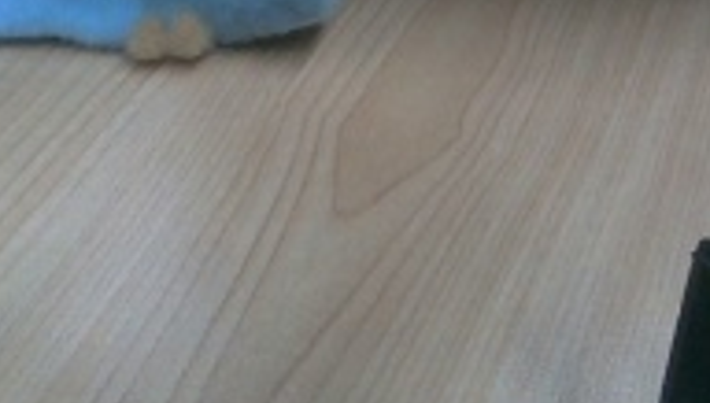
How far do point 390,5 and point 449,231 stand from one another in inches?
2.75

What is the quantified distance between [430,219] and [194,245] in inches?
1.78

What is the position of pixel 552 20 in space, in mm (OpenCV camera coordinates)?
(45, -42, 202)

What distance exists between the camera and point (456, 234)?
0.16 metres

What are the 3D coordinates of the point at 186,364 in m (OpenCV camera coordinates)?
(-0.028, 0.027, 0.132)

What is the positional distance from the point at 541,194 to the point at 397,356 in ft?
0.16

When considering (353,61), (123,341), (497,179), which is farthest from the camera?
(353,61)

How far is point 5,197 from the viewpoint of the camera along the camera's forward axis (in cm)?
15.2

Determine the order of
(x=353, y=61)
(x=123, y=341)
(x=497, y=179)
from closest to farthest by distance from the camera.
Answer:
(x=123, y=341) < (x=497, y=179) < (x=353, y=61)

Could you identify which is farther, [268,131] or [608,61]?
[608,61]

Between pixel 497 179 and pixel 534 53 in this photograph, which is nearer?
pixel 497 179

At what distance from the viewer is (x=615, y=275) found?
153 millimetres

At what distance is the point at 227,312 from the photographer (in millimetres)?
139

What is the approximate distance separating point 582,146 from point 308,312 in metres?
0.07

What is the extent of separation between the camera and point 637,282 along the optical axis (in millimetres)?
153

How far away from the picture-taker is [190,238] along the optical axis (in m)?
0.15

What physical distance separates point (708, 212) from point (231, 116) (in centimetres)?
9.5

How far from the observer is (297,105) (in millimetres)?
176

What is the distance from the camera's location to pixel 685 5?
0.686ft

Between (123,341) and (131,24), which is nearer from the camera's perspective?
(123,341)

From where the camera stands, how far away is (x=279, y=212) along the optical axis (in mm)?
156

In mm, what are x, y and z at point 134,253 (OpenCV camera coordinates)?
(-41, 10, 146)

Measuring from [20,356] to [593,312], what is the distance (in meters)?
0.10
